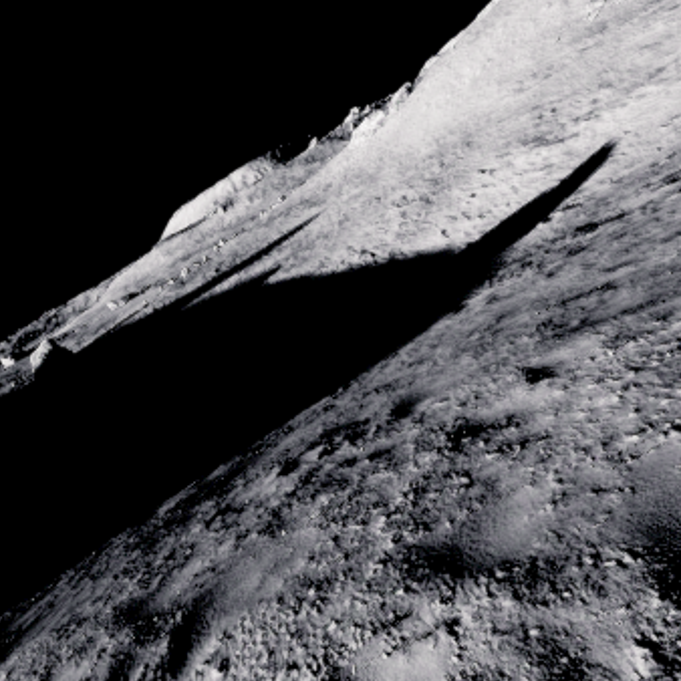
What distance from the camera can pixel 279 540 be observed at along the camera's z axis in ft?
21.2

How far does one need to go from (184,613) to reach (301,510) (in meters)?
1.58

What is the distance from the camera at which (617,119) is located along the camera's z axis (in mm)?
33229

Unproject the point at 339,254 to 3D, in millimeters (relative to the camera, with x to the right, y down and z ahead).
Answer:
(-176, -6688, 48769)

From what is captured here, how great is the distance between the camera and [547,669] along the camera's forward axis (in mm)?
3035

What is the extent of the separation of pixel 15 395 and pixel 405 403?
76.7 meters

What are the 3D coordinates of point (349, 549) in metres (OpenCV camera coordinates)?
(0.06, 1.65, 5.33)

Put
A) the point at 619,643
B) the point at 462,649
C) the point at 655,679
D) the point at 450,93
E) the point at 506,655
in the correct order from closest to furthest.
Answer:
the point at 655,679 → the point at 619,643 → the point at 506,655 → the point at 462,649 → the point at 450,93

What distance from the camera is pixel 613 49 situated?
44.2 metres

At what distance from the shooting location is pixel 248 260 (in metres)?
76.4

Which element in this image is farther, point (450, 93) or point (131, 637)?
point (450, 93)

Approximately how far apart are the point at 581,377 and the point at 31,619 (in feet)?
26.3

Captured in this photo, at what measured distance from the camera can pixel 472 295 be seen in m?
20.7

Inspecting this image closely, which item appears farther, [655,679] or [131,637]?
[131,637]

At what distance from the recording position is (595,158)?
101ft

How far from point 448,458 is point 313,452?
3660 mm

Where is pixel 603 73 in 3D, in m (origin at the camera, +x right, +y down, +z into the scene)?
(16.77, -17.27, 41.22)

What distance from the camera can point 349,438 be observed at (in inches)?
353

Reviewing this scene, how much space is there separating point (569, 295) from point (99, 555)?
28.9 feet

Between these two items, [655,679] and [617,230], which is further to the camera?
[617,230]

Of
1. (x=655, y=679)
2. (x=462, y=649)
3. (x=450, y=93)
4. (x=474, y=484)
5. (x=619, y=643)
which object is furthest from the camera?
(x=450, y=93)

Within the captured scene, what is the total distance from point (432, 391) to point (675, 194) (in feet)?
27.7

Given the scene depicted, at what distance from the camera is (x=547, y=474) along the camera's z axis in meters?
4.69
